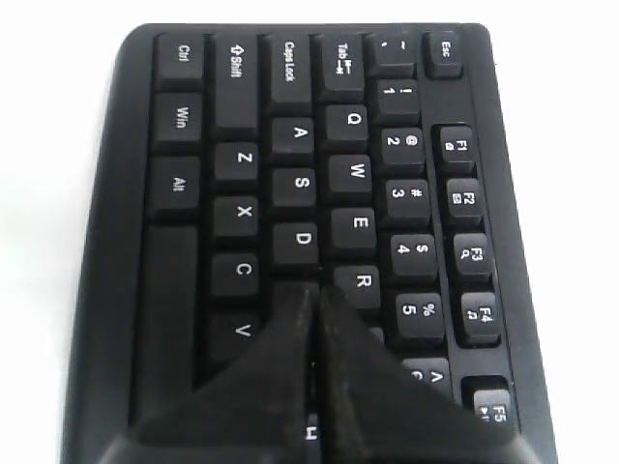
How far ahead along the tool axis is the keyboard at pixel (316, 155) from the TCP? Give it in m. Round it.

0.06

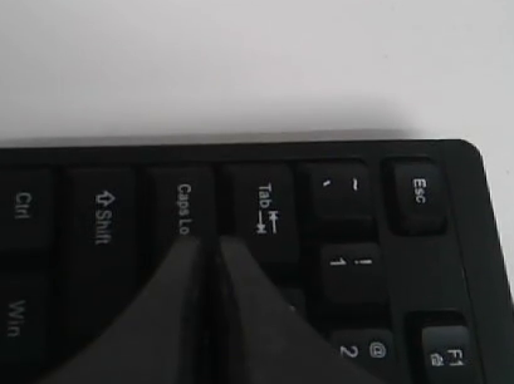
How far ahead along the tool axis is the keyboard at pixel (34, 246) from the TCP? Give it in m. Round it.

0.02

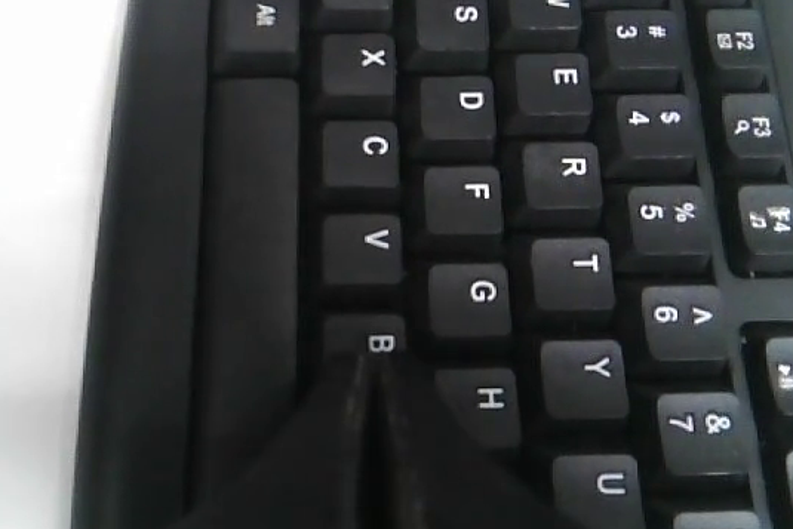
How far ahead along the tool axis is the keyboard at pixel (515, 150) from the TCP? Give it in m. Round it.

0.04

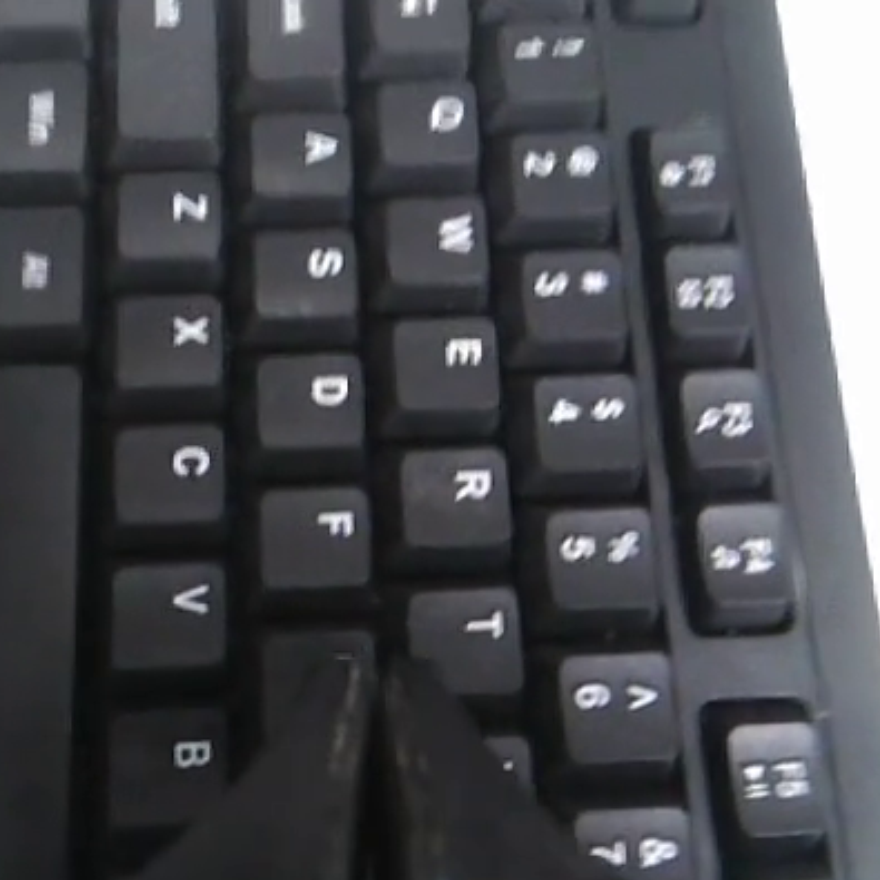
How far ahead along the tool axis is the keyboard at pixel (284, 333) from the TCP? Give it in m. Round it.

0.05

